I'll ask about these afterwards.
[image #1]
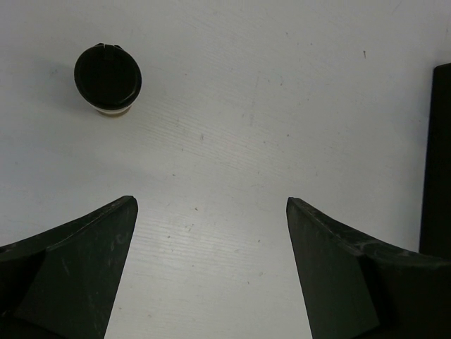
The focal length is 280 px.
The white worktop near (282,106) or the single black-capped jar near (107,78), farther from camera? the white worktop
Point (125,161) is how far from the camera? 28.4cm
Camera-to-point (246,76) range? 32.0cm
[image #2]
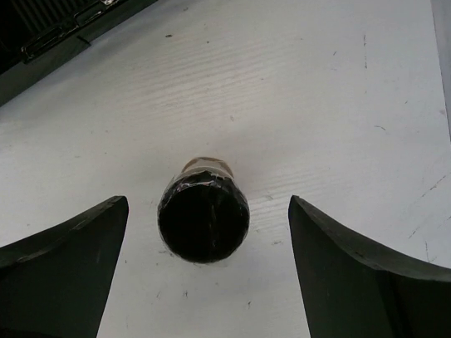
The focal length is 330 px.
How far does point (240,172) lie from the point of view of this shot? 24.6cm
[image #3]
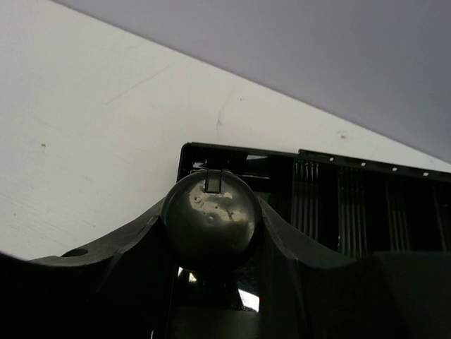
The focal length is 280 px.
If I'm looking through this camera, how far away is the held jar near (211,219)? 11.4cm
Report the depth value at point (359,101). 27.7cm
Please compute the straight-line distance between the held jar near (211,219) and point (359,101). 23.4cm
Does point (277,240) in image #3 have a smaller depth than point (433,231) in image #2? yes
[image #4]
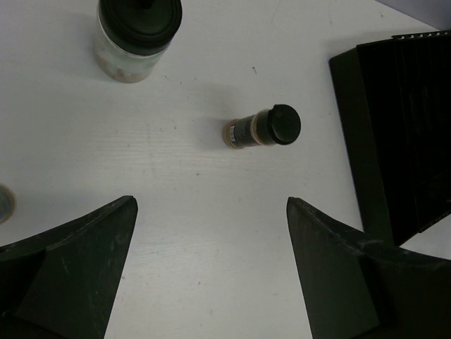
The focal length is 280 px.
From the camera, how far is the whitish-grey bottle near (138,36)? 21.5cm
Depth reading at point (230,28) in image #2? 23.1cm
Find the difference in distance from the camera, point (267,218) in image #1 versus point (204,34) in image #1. 5.3cm
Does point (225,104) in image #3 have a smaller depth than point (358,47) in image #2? no
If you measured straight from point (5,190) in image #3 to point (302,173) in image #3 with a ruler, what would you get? 26.4cm
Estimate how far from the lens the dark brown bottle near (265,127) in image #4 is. 27.1cm
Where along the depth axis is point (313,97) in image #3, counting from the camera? 29.8cm
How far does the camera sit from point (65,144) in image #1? 26.3cm
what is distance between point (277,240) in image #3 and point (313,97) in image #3 24.6cm
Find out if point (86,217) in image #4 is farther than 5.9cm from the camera yes
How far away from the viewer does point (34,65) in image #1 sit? 24.7cm
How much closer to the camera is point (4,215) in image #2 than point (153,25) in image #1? 3.7cm
